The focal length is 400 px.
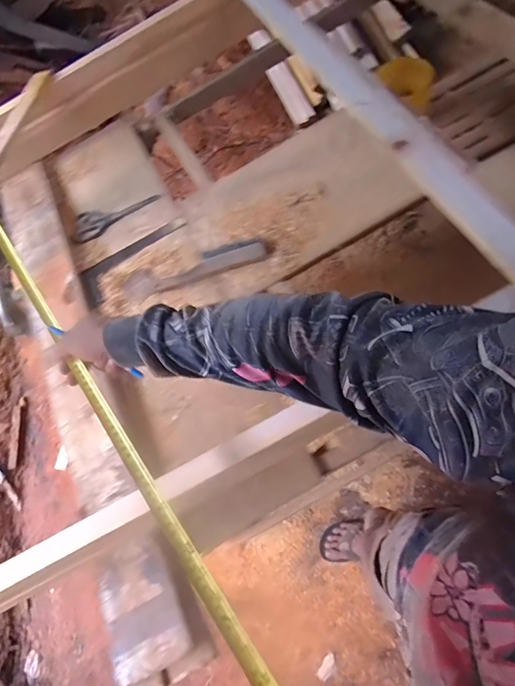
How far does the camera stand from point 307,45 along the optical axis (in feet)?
2.512

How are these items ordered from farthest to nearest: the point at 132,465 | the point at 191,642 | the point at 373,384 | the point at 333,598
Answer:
the point at 333,598 → the point at 191,642 → the point at 132,465 → the point at 373,384

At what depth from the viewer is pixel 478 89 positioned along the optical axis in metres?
1.145

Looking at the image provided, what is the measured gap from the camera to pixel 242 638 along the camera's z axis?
36.9 centimetres

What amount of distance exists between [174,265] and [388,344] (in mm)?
616

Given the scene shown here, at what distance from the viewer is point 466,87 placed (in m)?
1.175

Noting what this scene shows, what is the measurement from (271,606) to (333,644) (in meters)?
0.205

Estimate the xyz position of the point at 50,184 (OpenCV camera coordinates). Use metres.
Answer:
(-0.520, -0.400, 1.004)

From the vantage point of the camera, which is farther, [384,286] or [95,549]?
[384,286]

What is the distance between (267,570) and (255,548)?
74 mm

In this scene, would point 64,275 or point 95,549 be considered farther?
point 64,275

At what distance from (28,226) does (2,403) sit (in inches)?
45.95

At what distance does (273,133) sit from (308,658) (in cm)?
222.7

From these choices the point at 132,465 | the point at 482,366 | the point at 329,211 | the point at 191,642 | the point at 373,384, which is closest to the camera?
the point at 482,366

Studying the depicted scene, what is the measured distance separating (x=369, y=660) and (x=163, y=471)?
963 mm

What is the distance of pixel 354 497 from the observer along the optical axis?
1.313 meters

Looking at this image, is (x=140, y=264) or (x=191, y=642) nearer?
(x=191, y=642)

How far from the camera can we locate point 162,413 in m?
0.683

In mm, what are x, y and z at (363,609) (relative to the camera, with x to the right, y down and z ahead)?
(313, 785, 1176)

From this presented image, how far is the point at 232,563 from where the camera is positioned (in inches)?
51.37

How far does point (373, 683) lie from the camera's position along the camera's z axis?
111.8cm

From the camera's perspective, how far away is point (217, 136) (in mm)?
2206

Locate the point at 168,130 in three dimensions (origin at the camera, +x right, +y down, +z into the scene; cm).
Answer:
(-22.6, -53.7, 101.0)
